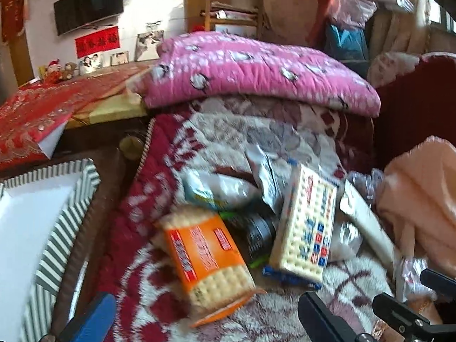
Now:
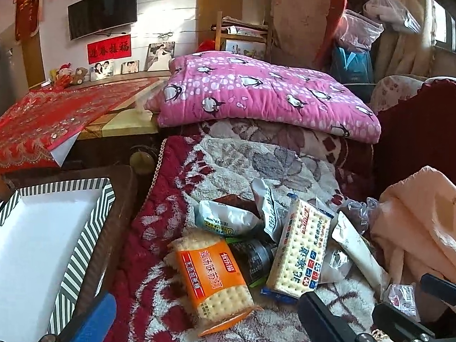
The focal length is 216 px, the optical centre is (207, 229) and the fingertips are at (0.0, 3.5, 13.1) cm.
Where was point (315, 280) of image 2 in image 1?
[325, 257]
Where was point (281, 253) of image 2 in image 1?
[284, 226]
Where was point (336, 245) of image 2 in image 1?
[344, 217]
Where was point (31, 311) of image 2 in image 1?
[13, 305]
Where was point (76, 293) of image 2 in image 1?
[55, 283]
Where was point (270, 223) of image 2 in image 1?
[269, 192]
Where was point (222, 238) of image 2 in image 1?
[216, 212]
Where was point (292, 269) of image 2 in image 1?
[297, 243]
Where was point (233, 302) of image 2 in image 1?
[230, 285]
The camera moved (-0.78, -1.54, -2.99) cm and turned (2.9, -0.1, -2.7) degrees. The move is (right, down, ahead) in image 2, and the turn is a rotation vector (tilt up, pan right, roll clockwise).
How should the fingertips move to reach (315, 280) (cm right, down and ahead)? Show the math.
In image 1: (325, 257)
Lens distortion: too large to triangulate
Depth by eye ~ 21.4 cm
Right of the camera ~ 12.1 cm
Down from the camera ~ 5.7 cm
From the fingertips = (right, down, depth) - fingertips = (12.1, 5.7, 21.4) - (0.0, 3.5, 13.1) = (12.1, 2.2, 8.3) cm
If I closed now, would that point be between the fingertips? no
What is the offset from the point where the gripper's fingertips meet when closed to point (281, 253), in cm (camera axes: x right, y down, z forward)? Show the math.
In image 1: (284, 226)
Lens distortion: too large to triangulate
Depth by eye ~ 21.5 cm
Right of the camera ~ 7.7 cm
Down from the camera ~ 2.5 cm
From the fingertips = (right, down, depth) - fingertips = (7.7, 2.5, 21.5) - (0.0, 3.5, 13.1) = (7.7, -1.0, 8.4) cm
If I closed now, would that point be between the fingertips? no
